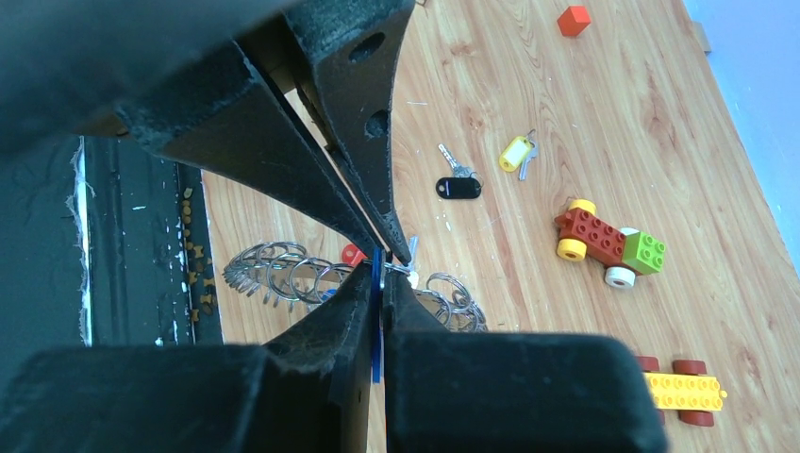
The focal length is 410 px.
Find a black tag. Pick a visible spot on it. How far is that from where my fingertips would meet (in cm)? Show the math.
Where the fingertips would meet: pixel (379, 273), depth ≈ 14.9 cm
Black tag: pixel (454, 188), depth ≈ 39.8 cm
Forward = object depth - fingertip depth = 39.8 - 14.9 = 24.9 cm
Right of the fingertips ≈ 6.3 cm
Down from the fingertips ≈ -5.3 cm
Straight-line distance = √(forward² + right² + down²) = √(24.9² + 6.3² + (-5.3)²) = 26.2 cm
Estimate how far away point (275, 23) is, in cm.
7.2
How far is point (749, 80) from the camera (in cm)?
56.4
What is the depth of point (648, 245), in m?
0.400
